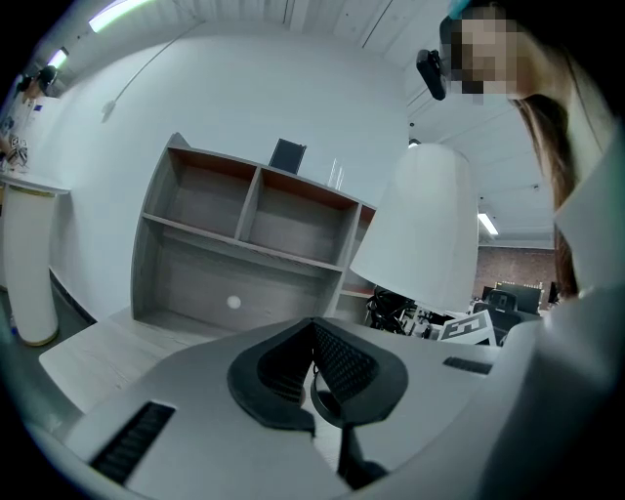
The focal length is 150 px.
is the spot at <344, 156> nearer to camera compared to the spot at <238, 227>
=> No.
Which one's nearer, the spot at <255, 340> or the spot at <283, 326>?
=> The spot at <255, 340>.
the spot at <254, 192> vs the spot at <335, 141>, which is further away
=> The spot at <335, 141>.
Please report the distance between the lens and the spot at <354, 247>. I need it in m. No need to be exact.
=> ~0.57 m.
How far does the spot at <254, 192> sit from the spot at <255, 340> (m)? No need to be exact.
=> ~0.37 m.
need distance the spot at <238, 227> to the spot at <335, 141>
I need it in m. No need to be exact.
=> ~0.53 m.
